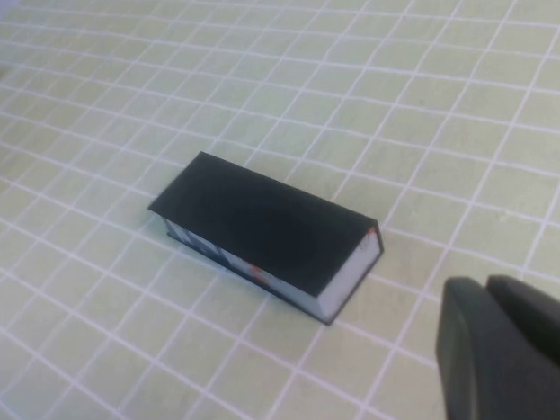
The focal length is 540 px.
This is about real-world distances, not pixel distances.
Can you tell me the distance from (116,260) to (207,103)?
20.8cm

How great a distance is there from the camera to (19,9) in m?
0.927

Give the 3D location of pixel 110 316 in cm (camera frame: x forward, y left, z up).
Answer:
(42.8, 13.3, -8.3)

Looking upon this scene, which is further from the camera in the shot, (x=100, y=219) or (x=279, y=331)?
(x=100, y=219)

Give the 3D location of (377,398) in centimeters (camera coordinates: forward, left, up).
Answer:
(33.2, -6.0, -11.5)

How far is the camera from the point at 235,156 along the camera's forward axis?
525mm

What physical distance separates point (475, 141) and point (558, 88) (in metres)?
0.081

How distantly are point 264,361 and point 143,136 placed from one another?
0.326m

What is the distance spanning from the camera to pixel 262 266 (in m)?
0.367

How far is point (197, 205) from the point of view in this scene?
42.2 centimetres

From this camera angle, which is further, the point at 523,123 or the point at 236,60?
the point at 236,60

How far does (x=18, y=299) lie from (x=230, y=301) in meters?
0.213

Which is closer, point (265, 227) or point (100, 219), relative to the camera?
point (265, 227)

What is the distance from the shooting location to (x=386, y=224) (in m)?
0.415

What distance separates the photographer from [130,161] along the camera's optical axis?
0.571m

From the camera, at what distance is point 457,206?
40.6 centimetres

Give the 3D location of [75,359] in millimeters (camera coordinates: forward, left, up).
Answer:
(413, 155, -113)

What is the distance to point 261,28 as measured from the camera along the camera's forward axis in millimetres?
656

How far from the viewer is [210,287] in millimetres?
412

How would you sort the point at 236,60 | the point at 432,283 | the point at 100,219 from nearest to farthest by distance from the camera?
the point at 432,283
the point at 100,219
the point at 236,60

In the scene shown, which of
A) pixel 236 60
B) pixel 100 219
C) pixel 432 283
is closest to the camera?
pixel 432 283

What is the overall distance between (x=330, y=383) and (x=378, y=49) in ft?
1.141

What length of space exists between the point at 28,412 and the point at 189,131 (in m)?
0.302
